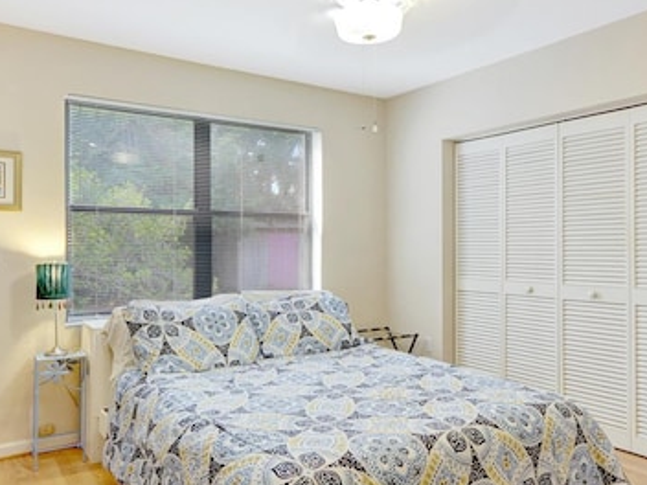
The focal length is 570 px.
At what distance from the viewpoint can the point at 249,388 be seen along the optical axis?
250 cm

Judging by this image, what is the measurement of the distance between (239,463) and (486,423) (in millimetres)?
875

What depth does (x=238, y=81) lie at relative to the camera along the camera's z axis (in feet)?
13.5

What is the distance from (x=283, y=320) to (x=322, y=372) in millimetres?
558

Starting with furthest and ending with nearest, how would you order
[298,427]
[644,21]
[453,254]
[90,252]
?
[453,254]
[90,252]
[644,21]
[298,427]

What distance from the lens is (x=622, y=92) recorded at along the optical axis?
10.3 feet

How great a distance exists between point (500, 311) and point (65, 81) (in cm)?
317

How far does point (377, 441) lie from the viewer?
1788 millimetres

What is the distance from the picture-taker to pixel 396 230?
4.70 metres

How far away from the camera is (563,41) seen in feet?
11.3

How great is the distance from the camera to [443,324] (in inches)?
168

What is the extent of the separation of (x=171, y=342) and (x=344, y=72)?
7.58 feet

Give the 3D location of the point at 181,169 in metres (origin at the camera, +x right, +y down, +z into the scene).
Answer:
(-0.97, -0.49, 3.97)

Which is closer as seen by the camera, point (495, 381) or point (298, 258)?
point (495, 381)

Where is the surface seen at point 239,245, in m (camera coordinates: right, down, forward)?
(-0.60, 0.03, 4.18)

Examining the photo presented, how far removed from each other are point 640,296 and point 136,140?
3235mm

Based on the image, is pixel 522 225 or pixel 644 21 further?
pixel 522 225

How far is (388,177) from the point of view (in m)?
4.78

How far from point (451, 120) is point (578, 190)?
1.11 meters

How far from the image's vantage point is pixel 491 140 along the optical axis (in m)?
4.06

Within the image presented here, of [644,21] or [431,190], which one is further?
[431,190]

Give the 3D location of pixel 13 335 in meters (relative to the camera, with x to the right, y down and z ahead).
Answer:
(-1.75, 0.53, 3.30)

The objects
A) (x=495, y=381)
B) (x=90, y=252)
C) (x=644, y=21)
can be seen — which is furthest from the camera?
(x=90, y=252)
